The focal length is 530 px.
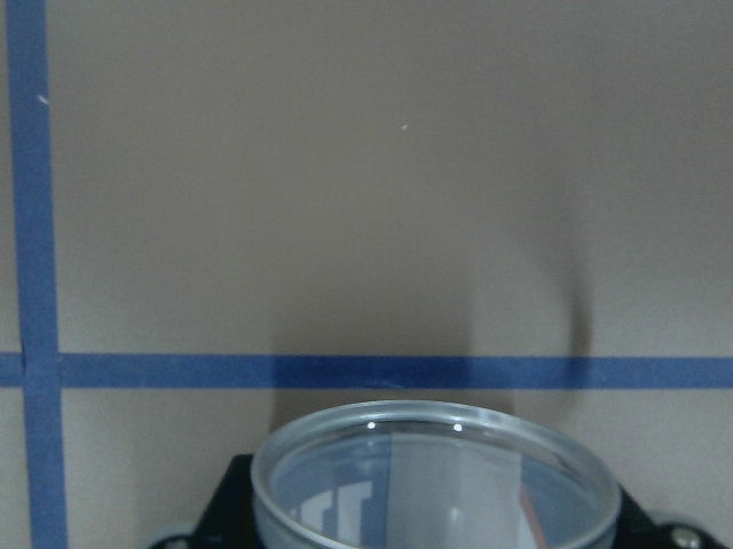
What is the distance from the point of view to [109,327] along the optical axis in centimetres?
14.8

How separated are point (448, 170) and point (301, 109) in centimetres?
4.4

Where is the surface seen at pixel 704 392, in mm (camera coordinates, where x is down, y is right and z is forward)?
(36, 104, 164)

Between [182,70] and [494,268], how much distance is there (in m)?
0.102

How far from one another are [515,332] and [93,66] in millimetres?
139

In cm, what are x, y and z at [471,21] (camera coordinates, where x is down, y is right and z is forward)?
(-7.1, 2.9, 14.8)

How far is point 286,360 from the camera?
0.153 metres

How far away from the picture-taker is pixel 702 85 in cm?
15.5

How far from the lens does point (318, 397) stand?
15.5 cm

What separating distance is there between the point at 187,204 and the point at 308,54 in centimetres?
5.3

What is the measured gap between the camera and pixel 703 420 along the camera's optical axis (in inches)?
6.48

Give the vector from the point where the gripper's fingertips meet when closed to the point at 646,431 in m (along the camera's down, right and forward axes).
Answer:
(-0.010, 0.074, 0.003)

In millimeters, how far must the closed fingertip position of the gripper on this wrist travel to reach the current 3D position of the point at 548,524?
41

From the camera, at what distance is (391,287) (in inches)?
6.03

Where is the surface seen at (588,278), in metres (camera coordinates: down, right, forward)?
(0.001, 0.065, 0.157)

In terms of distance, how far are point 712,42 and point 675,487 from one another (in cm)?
13.5

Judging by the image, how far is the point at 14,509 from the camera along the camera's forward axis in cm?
15.1

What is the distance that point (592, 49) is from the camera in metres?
0.151

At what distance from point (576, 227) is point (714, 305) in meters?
0.050

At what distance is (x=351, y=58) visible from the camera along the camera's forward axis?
0.146m

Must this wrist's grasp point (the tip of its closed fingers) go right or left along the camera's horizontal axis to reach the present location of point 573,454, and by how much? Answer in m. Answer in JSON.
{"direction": "right", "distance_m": 0.045}
